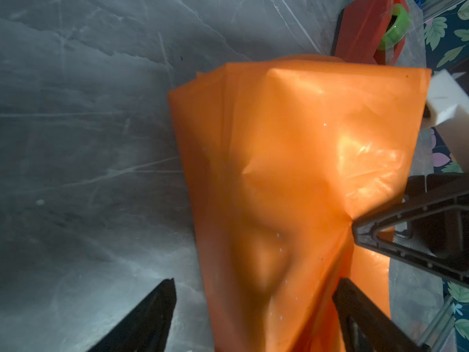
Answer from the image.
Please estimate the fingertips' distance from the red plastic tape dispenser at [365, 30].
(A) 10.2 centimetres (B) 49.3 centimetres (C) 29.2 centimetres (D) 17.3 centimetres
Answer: (C)
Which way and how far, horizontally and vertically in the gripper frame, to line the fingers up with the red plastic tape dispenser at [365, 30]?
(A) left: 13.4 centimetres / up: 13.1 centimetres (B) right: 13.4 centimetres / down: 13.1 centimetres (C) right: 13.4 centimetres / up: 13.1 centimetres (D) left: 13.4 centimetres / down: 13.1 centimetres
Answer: (C)
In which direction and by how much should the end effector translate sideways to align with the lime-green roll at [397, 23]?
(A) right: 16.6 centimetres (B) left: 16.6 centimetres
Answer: (A)
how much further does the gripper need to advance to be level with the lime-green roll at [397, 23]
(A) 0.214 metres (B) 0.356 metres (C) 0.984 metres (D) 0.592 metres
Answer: (A)
